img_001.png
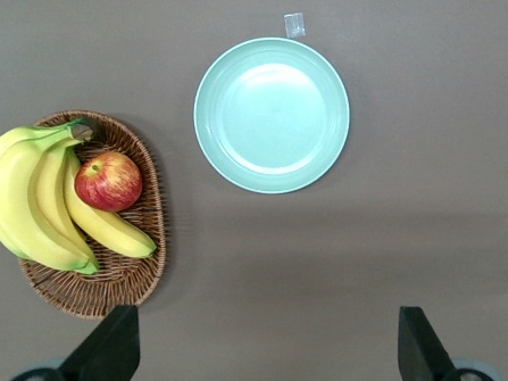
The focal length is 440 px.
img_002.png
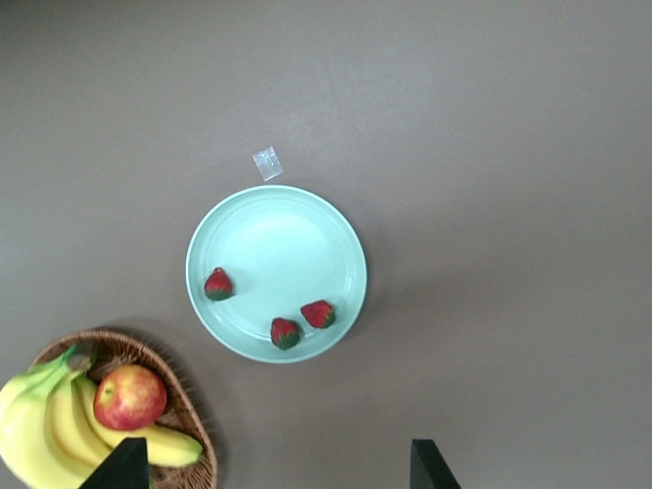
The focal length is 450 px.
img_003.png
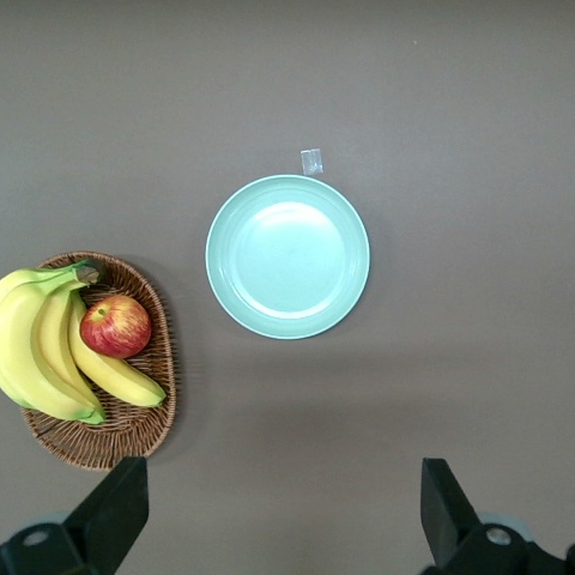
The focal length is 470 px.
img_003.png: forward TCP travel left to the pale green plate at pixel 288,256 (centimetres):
41.8
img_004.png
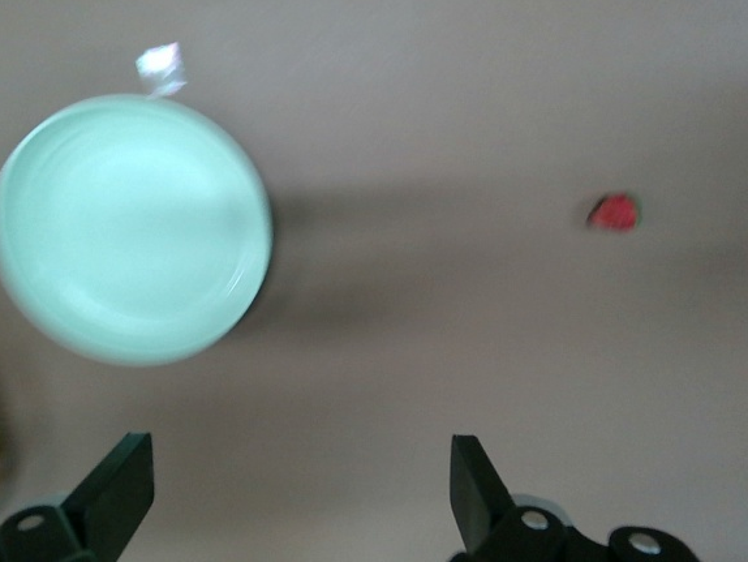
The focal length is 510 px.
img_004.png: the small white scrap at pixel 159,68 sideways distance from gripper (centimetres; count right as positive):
-11.7
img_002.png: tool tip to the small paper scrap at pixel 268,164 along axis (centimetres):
32.9
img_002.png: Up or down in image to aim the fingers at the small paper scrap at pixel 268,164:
up
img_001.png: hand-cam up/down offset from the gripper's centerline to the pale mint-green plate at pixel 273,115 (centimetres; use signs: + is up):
7.0
